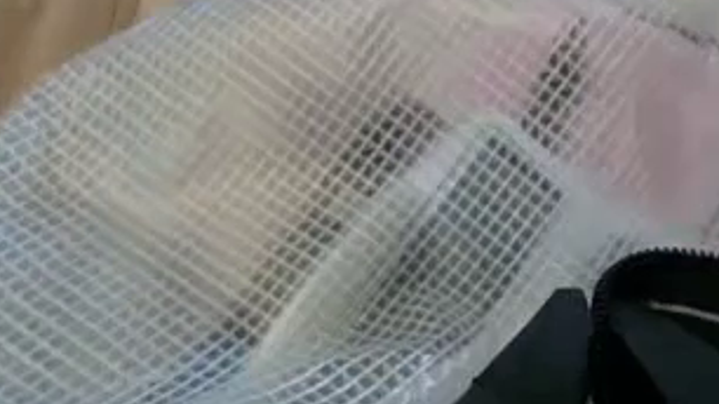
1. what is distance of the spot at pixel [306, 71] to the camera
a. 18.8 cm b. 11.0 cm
a
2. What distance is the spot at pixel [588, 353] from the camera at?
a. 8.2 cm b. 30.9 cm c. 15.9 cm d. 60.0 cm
a
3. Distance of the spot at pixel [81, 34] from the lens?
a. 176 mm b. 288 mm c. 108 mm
b
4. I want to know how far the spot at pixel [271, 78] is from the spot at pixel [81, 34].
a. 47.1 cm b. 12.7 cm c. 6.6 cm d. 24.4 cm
b
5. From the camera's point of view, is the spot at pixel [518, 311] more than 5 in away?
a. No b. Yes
b
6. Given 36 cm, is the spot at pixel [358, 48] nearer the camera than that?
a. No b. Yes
b
